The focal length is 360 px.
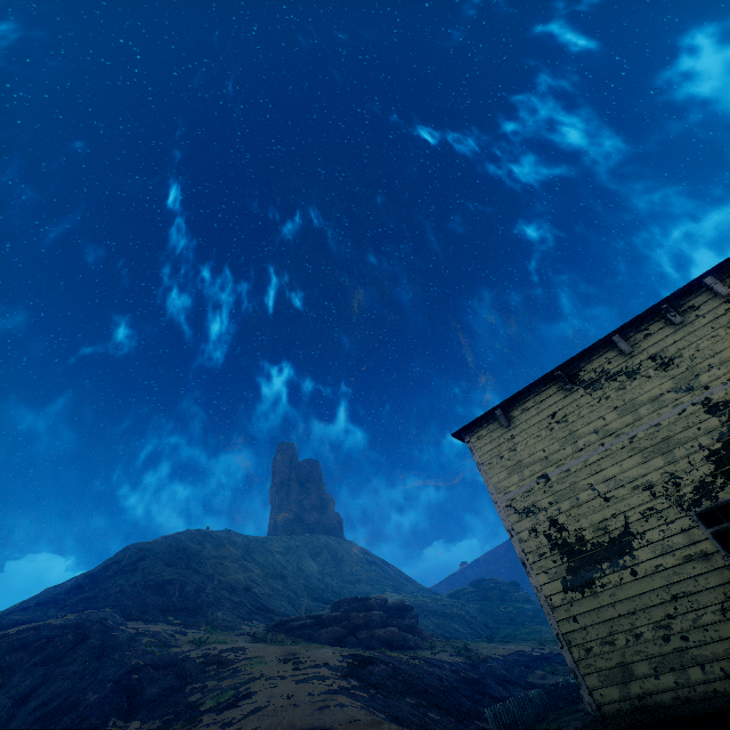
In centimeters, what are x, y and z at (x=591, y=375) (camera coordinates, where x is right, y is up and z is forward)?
(544, -26, 877)

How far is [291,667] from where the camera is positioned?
17391 mm

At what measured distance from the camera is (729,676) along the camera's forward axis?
5.66 meters

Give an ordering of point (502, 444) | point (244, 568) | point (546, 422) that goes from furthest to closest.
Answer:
1. point (244, 568)
2. point (502, 444)
3. point (546, 422)

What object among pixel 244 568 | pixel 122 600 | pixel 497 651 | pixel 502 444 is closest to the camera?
pixel 502 444

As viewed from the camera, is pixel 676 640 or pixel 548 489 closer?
pixel 676 640

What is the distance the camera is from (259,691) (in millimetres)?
15281

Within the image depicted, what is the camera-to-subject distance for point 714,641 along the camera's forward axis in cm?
590

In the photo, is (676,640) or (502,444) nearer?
(676,640)

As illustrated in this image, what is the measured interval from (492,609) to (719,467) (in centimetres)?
5729

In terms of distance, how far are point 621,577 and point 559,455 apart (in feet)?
8.29

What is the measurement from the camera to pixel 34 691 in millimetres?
19188

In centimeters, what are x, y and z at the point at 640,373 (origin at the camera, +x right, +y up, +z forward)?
(610, -19, 809)

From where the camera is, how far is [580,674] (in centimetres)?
683

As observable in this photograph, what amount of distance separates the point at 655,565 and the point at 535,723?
1545 cm

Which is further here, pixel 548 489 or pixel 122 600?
pixel 122 600

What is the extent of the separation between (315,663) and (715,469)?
1920 centimetres

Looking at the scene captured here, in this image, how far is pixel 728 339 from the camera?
7.27 meters

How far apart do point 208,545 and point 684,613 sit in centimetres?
4880

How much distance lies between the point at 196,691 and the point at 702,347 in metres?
23.4

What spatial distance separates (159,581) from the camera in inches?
1385

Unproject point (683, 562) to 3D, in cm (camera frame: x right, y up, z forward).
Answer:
(567, -352, 649)

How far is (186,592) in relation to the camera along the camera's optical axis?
3394 cm
